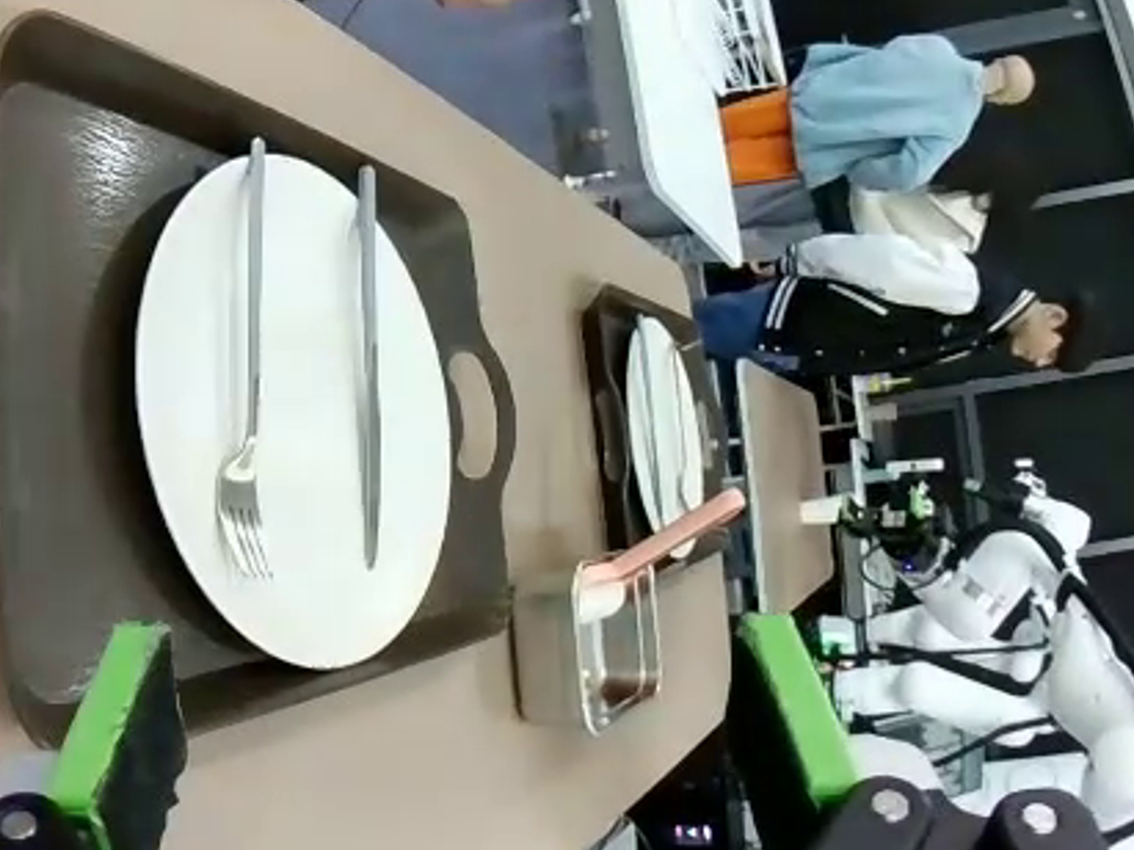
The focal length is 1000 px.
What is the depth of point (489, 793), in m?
0.626
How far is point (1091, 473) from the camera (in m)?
3.903
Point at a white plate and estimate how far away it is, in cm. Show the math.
Position in the image: (329, 611)
Edges: (243, 158), (344, 667)
Size in pixels = sqrt((344 - 243)^2 + (667 - 158)^2) = 519 px
True size ≈ 25.5 cm
Distance from the camera = focal length * true size / size in pixels = 1000 * 25.5 / 519 = 49.1 cm
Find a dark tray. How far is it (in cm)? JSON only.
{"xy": [103, 131], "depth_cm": 41.9}
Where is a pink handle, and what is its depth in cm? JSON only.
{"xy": [724, 509], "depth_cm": 71.2}
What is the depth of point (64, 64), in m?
0.386
